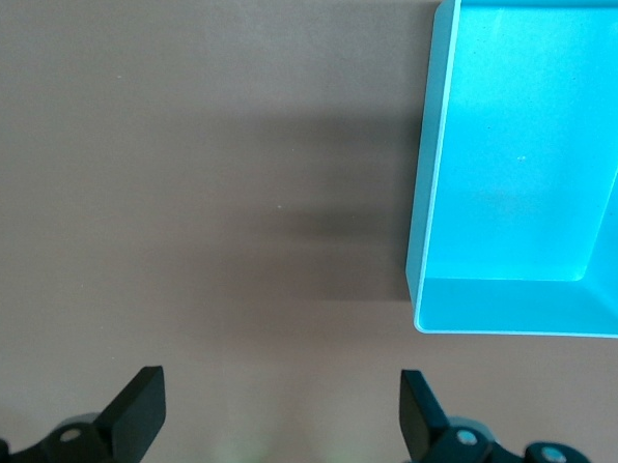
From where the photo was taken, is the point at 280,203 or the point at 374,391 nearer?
the point at 280,203

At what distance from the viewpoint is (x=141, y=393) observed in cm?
12.9

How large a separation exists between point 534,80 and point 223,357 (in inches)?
19.78

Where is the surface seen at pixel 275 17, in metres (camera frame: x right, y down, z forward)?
(-0.033, -0.210, 0.392)

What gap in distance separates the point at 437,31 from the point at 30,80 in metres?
0.42

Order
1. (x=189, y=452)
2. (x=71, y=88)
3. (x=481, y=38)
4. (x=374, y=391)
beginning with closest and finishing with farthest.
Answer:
1. (x=481, y=38)
2. (x=71, y=88)
3. (x=374, y=391)
4. (x=189, y=452)

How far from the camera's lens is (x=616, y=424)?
577mm

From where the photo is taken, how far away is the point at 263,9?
1.278 ft

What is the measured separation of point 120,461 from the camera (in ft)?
0.38

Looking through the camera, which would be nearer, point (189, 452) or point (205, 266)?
point (205, 266)

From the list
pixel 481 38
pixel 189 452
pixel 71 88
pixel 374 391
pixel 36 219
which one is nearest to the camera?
pixel 481 38

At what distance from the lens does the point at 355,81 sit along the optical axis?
412 millimetres

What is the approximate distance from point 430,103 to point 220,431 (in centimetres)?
54.7

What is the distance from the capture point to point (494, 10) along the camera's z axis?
38.1 cm

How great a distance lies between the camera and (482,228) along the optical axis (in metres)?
0.47

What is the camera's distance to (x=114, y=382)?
57.9 centimetres

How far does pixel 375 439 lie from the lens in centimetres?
60.5

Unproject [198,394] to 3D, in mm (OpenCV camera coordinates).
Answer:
(-161, 237, 582)

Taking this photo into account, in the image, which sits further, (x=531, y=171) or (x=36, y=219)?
(x=36, y=219)

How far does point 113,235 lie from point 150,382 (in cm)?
40.0

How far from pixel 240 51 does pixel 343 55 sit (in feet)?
0.34

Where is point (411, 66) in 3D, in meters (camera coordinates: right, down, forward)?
(0.103, -0.167, 0.404)

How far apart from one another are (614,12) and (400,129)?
0.22 meters
